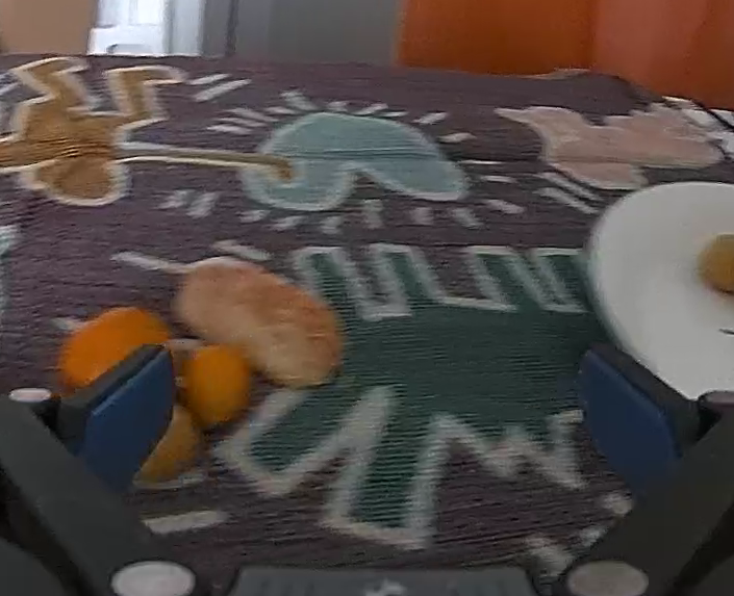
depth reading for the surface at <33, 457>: 0.08 m
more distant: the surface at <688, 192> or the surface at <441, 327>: the surface at <688, 192>
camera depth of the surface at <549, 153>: 0.43 m
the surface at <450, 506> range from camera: 0.24 m
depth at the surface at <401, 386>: 0.28 m
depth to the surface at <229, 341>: 0.28 m
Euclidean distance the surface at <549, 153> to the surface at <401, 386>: 0.21 m
